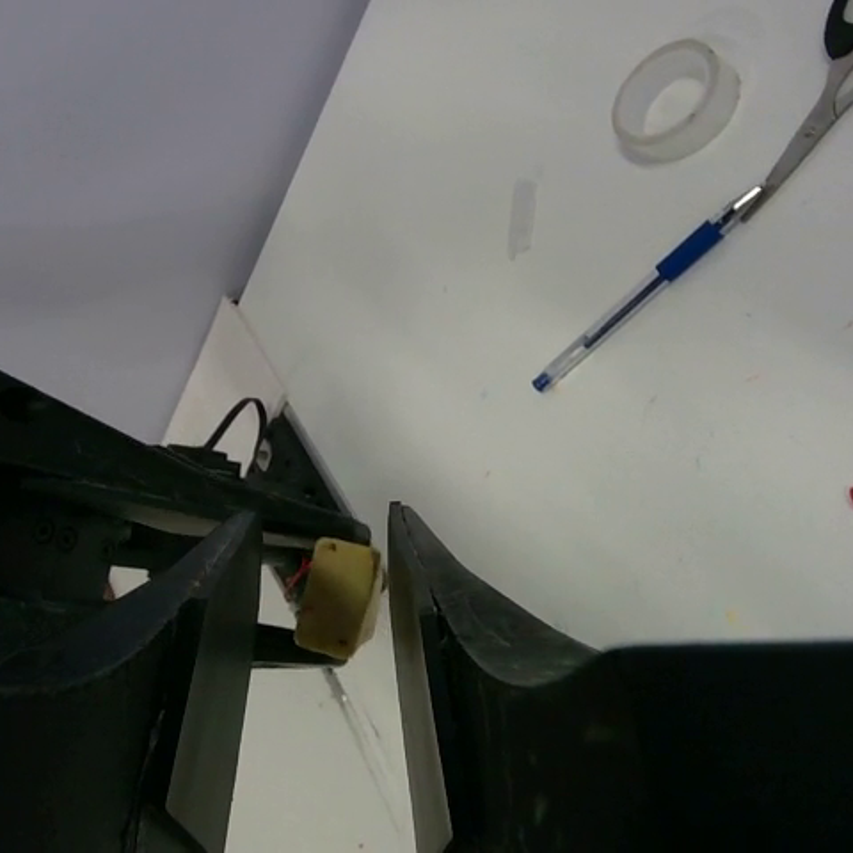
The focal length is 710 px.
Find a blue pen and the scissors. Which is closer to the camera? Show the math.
Blue pen: pixel (702, 240), depth ≈ 30.3 cm
Scissors: pixel (852, 39), depth ≈ 26.9 cm
Comparison: 26.9 < 30.3
Closer to the camera: scissors
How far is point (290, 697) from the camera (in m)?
0.53
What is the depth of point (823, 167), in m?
0.27
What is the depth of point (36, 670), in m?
0.07
